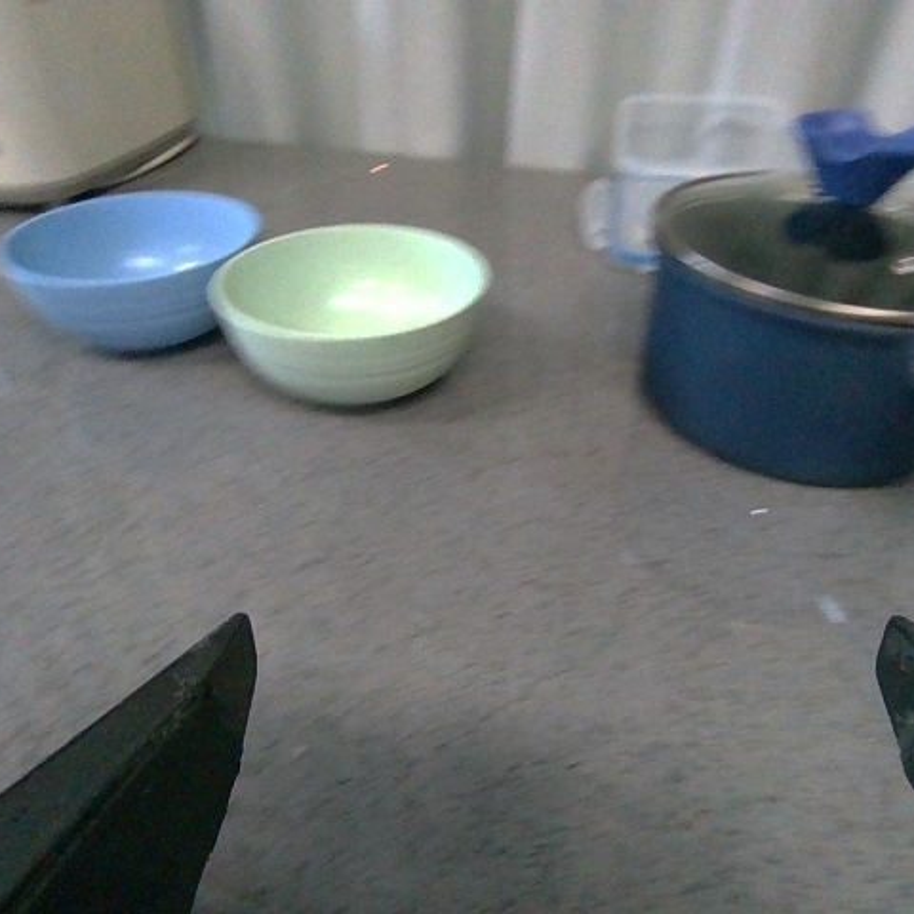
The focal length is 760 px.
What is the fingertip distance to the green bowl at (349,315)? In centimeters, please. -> 36.8 centimetres.
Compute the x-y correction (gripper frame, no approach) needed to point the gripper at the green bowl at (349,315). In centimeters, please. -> Left by 9.0 centimetres, down by 7.5 centimetres.
